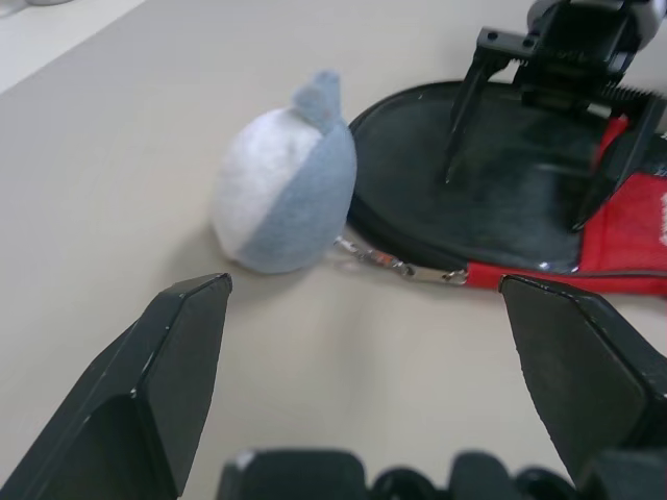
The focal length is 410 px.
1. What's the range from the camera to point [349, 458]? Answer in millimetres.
56 mm
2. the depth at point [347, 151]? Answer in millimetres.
179 mm
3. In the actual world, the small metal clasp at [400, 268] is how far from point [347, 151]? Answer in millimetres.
65 mm
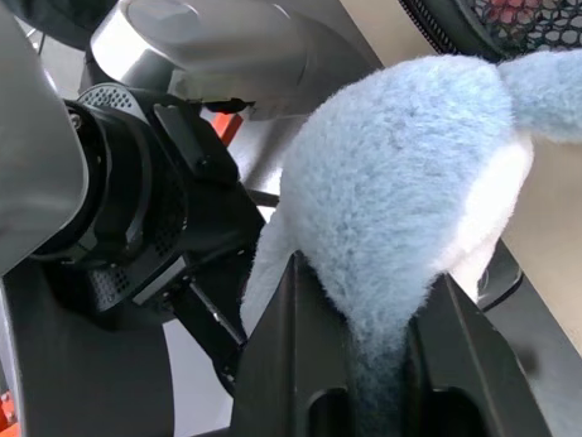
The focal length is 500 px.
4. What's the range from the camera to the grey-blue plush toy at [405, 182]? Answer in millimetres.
71 mm
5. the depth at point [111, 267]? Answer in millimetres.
269 mm
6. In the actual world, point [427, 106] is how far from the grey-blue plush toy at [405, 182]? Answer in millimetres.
13 mm
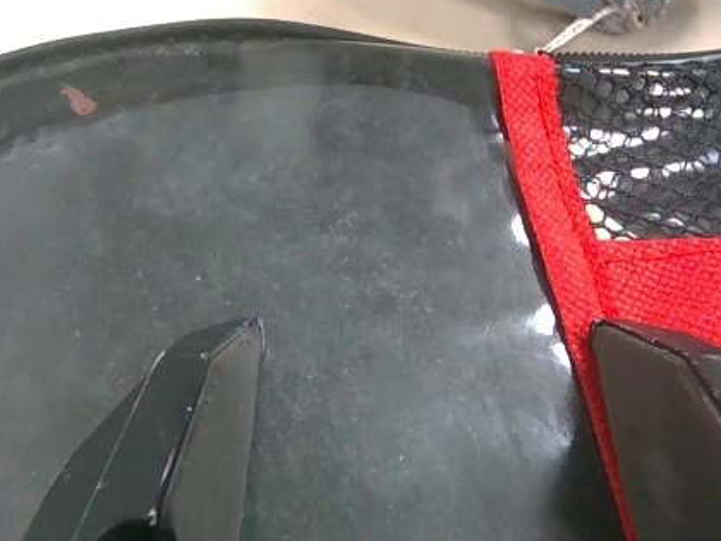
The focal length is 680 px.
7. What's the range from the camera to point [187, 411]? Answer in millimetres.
73 mm
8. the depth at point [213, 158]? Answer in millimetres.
130 mm
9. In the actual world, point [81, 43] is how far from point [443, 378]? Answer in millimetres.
101 mm
